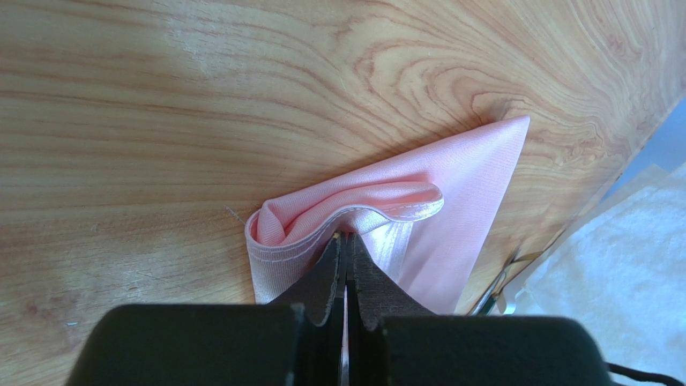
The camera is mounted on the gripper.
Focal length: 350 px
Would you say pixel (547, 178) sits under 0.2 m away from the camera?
No.
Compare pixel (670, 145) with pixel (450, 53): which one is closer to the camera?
Pixel (450, 53).
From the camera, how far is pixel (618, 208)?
0.519 m.
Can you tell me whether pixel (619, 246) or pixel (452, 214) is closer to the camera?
Pixel (452, 214).
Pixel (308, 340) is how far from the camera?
0.041 m.
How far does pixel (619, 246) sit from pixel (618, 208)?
0.061 m.
